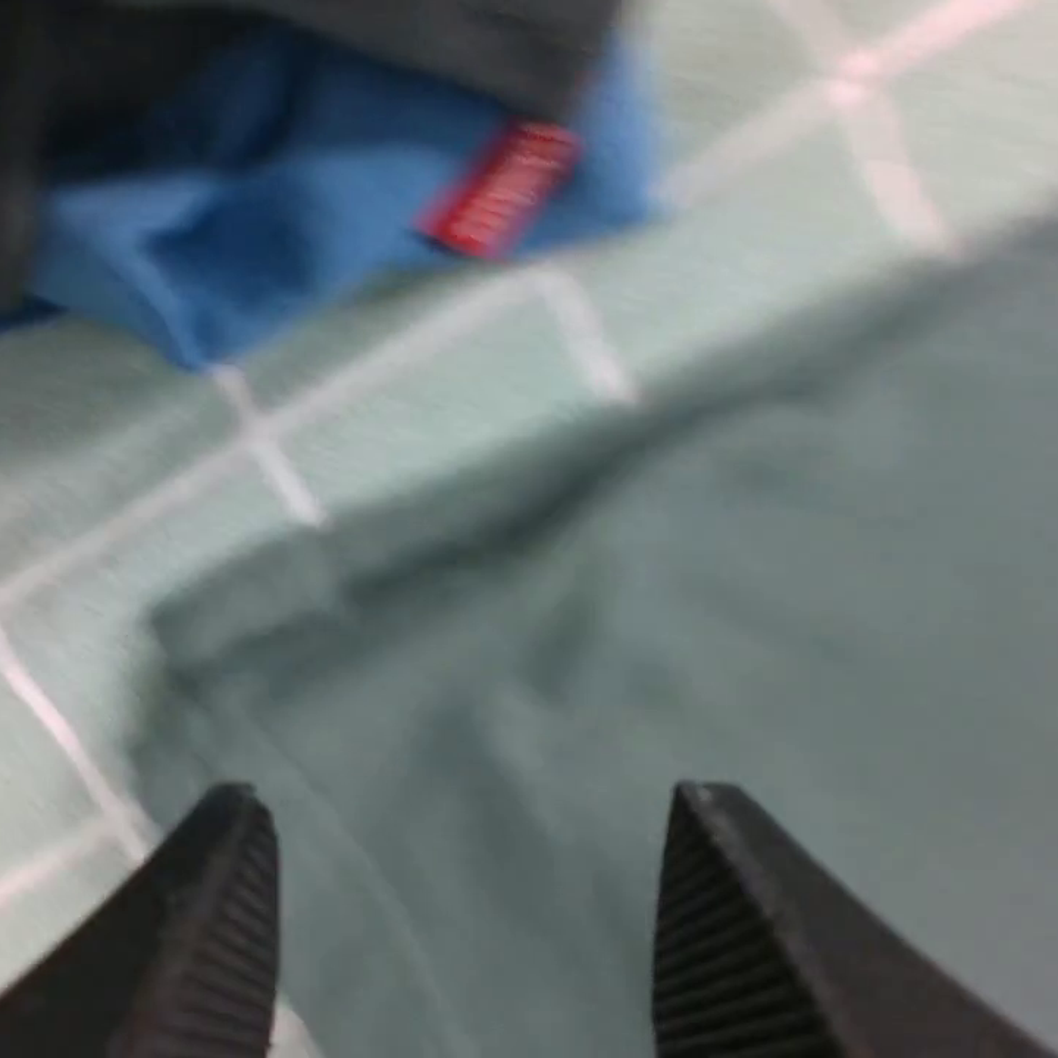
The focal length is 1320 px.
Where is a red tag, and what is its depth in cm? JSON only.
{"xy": [488, 207], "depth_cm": 18.4}
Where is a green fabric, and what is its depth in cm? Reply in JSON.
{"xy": [939, 589], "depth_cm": 18.5}
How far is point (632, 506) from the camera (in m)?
0.192
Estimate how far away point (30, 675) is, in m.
0.200
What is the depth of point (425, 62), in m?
0.162
